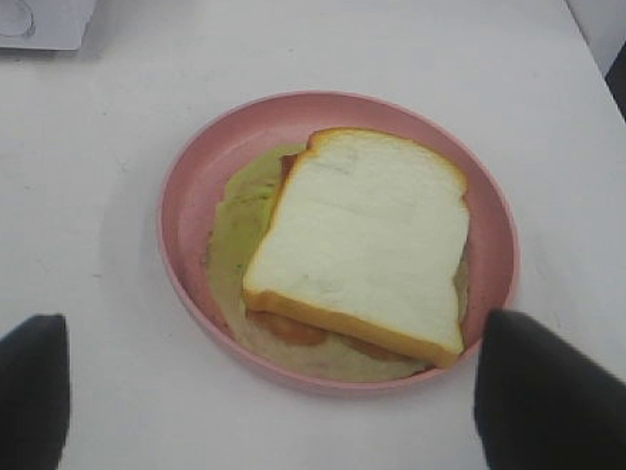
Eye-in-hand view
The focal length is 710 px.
In the approach direction, what's the distance between the fingertips and the pink plate at x=192, y=184?
31.0 centimetres
Still short of the sandwich at x=366, y=242 after the jaws advance 43 centimetres straight ahead?
No
Relative to my gripper, is the sandwich at x=366, y=242 on the left or the right?
Right
How far left or right of the fingertips is the pink plate at x=192, y=184?
4.4 centimetres left
